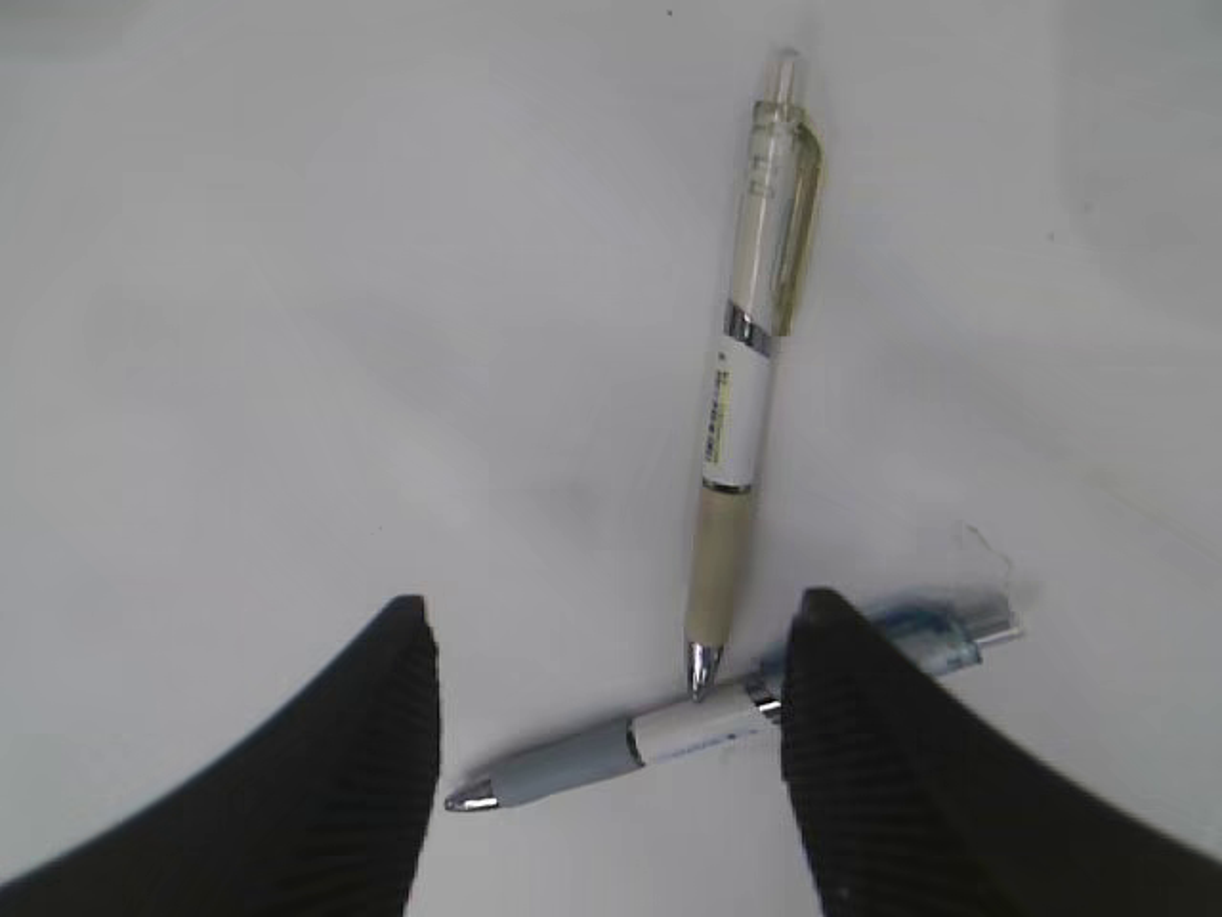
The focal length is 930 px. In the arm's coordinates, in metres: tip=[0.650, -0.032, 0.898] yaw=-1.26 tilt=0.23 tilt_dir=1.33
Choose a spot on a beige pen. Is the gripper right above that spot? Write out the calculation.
Beige pen: at (736, 409)
Where the gripper would land: (683, 393)
Error right in the picture ≈ 0.013 m
Error up in the picture ≈ -0.001 m
Picture right, in the arm's axes = (cos(yaw), sin(yaw)) = (cos(-1.26), sin(-1.26)) = (0.306, -0.952)
Picture up, in the arm's axes = (-sin(yaw), cos(yaw)) = (0.952, 0.306)
Move = error right * picture right + error up * picture up = 0.013 * (0.306, -0.952) + (-0.001) * (0.952, 0.306) = (0.003, -0.013) m
Target = tip + move = (0.650, -0.032) + (0.003, -0.013) = (0.653, -0.045) m
Length of the move = sqrt(0.003^2 + (-0.013)^2) = 0.013 m
Lined up (within 0.02 m)? 0.013 < 0.02, so yes
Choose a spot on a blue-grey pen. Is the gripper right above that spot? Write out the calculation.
Blue-grey pen: at (631, 734)
Where the gripper would land: (683, 393)
Error right in the picture ≈ -0.010 m
Error up in the picture ≈ -0.086 m
Picture right, in the arm's axes = (cos(yaw), sin(yaw)) = (cos(-1.26), sin(-1.26)) = (0.306, -0.952)
Picture up, in the arm's axes = (-sin(yaw), cos(yaw)) = (0.952, 0.306)
Move = error right * picture right + error up * picture up = -0.010 * (0.306, -0.952) + (-0.086) * (0.952, 0.306) = (-0.085, -0.017) m
Target = tip + move = (0.650, -0.032) + (-0.085, -0.017) = (0.565, -0.049) m
Length of the move = sqrt((-0.085)^2 + (-0.017)^2) = 0.087 m
Lined up (within 0.02 m)? 0.087 >= 0.02, so no
